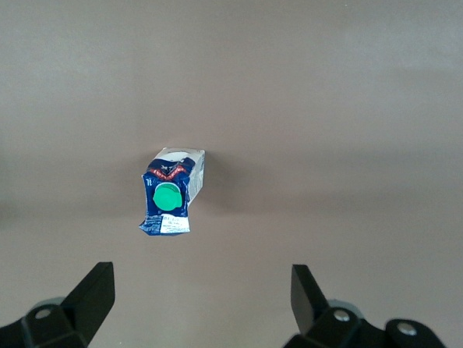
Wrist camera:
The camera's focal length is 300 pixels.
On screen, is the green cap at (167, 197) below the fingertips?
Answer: No.
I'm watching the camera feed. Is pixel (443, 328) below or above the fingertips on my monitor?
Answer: Pixel (443, 328) appears below the fingertips in the photo.
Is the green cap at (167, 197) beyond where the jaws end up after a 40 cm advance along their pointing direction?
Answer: no
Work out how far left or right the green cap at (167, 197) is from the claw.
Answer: Something like 57 mm to the left.
